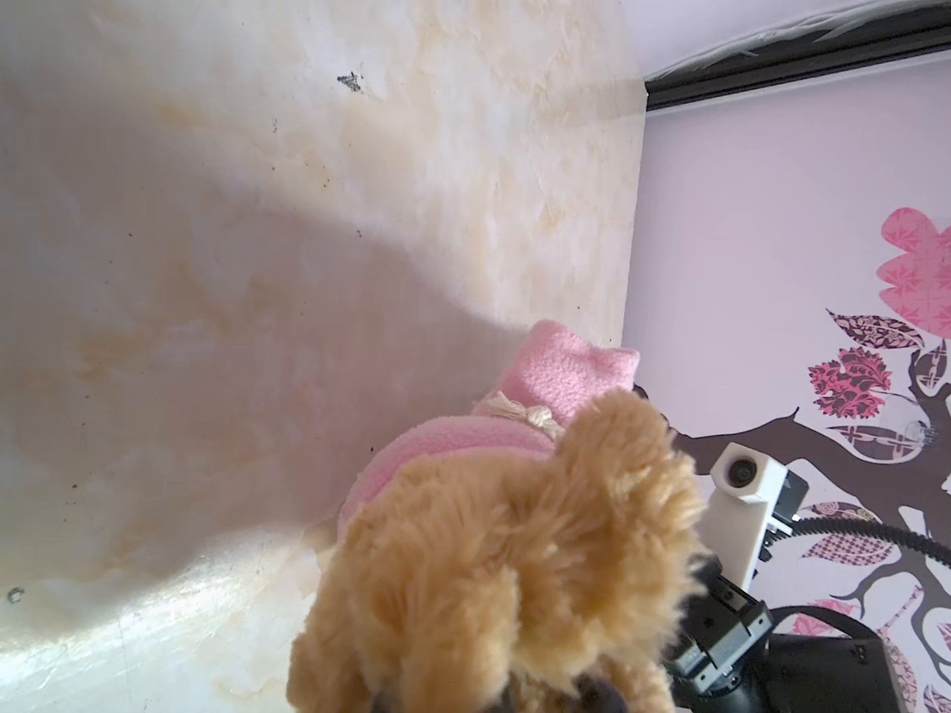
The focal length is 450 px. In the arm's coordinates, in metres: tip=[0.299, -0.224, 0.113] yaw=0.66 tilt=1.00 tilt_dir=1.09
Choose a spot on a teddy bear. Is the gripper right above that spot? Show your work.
Teddy bear: pixel (441, 613)
Going straight down, the gripper lands at: (176, 524)
Gap right in the picture ~ -0.014 m (measured parallel to the ground, though from here the point appears right of the landing spot)
Gap up in the picture ~ 0.018 m (measured parallel to the ground, though from here the point appears below the landing spot)
Picture right, in the arm's axes = (cos(yaw), sin(yaw)) = (cos(0.66), sin(0.66)) = (0.790, 0.613)
Picture up, in the arm's axes = (-sin(yaw), cos(yaw)) = (-0.613, 0.790)
Move = gap right * picture right + gap up * picture up = -0.014 * (0.790, 0.613) + 0.018 * (-0.613, 0.790) = (-0.022, 0.006) m
New position = tip + move = (0.299, -0.224) + (-0.022, 0.006) = (0.277, -0.218) m
Distance to move = sqrt((-0.022)**2 + 0.006**2) = 0.023 m
Lined up (within 0.02 m)? 0.023 >= 0.02, so no
